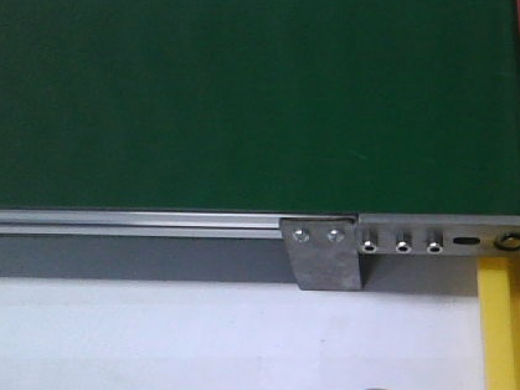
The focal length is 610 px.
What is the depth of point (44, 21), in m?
0.324
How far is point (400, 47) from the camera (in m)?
0.307
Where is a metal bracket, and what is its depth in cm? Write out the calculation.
Position in the image: (322, 245)
Opposite edges: (288, 253), (358, 253)
Size in the image = 358 - 288 = 70 px
Real size ~ 3.3 cm
Depth = focal length * real size / size in the image = 610 * 3.3 / 70 = 28.8 cm
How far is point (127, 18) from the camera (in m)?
0.323
